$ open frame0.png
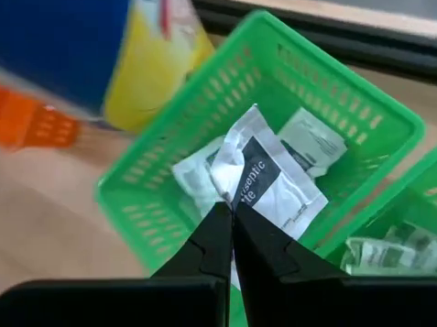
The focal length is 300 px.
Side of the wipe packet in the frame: right.
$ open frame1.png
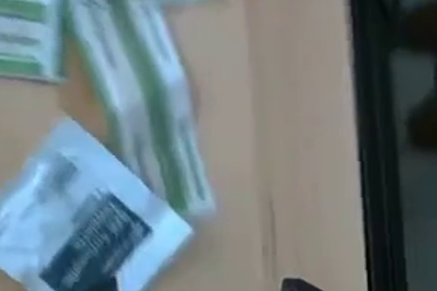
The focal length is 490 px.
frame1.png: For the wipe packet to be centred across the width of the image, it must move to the right.
